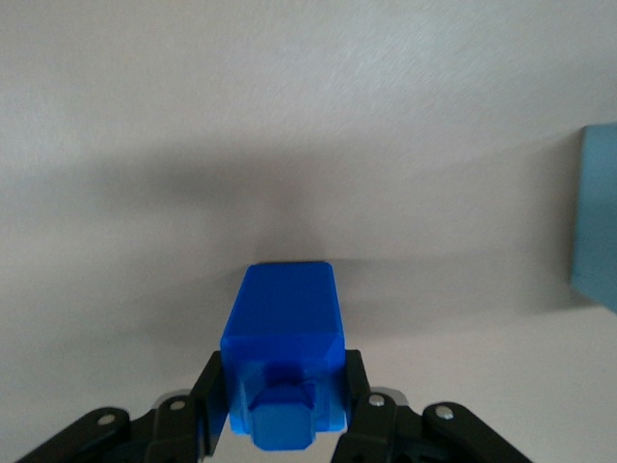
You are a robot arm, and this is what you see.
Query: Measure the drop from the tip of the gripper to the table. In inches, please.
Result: approximately 2.2 in
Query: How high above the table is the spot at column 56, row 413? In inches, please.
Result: approximately 0.0 in
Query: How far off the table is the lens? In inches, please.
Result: approximately 7.5 in
